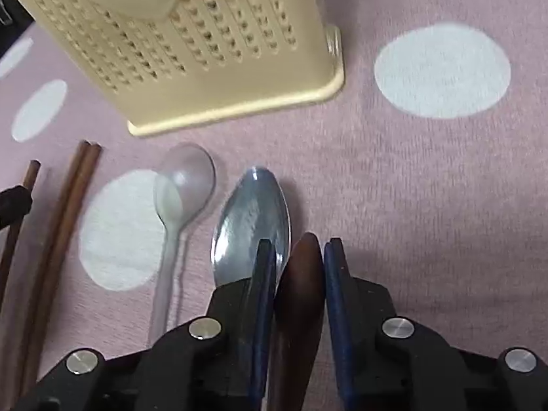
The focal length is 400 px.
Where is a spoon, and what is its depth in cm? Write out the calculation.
Pixel: (256, 206)
Edge pixels: (215, 229), (289, 220)
Apparent size = √((289 − 215)² + (229 − 220)²) = 75 px
Physical size ≈ 2.9 cm
Distance from the camera = focal length × physical size ÷ apparent size = 400 × 2.9 ÷ 75 = 15.5 cm
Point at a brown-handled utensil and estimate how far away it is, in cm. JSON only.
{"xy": [299, 295], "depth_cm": 10.8}
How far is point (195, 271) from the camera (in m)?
0.166
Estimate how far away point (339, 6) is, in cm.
25.0
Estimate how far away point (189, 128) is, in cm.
22.1
